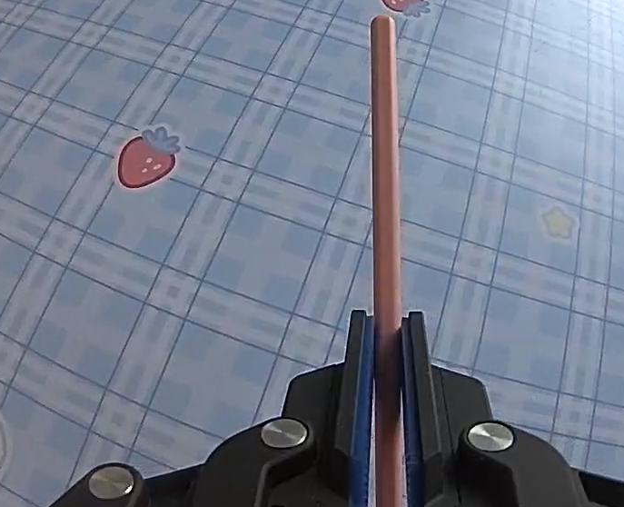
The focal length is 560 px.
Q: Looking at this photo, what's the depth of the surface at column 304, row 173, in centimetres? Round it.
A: 22
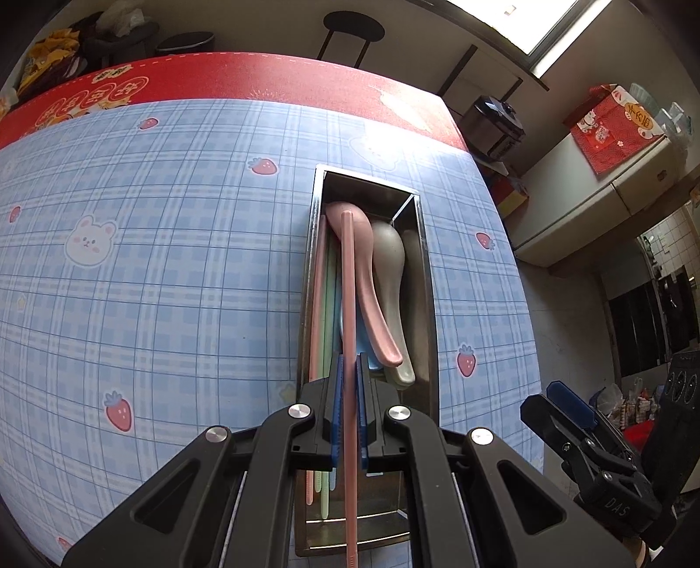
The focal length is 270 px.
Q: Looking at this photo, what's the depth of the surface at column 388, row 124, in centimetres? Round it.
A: 34
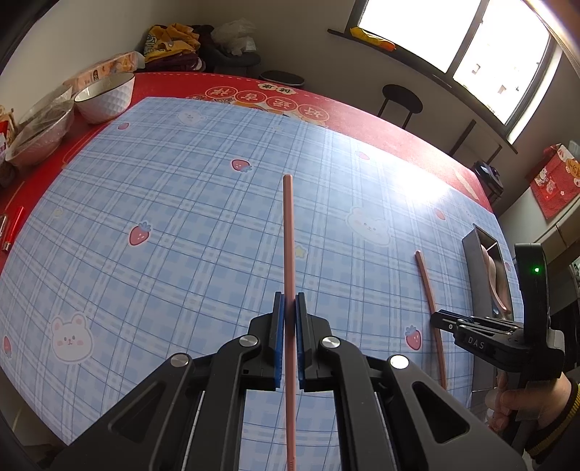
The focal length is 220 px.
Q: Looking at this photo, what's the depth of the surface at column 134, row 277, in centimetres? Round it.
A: 18
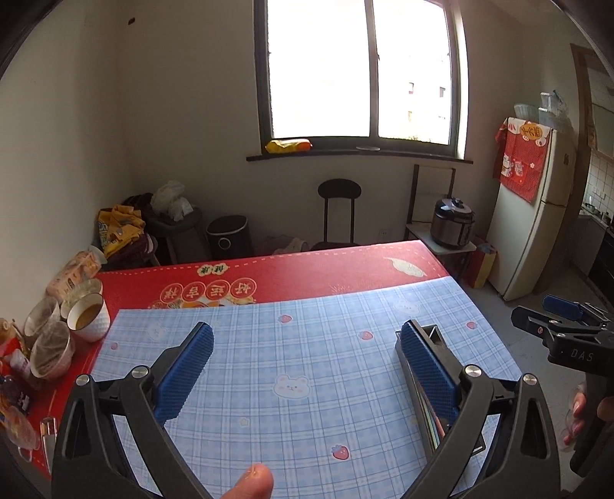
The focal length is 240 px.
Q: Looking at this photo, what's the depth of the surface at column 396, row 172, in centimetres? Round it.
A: 136
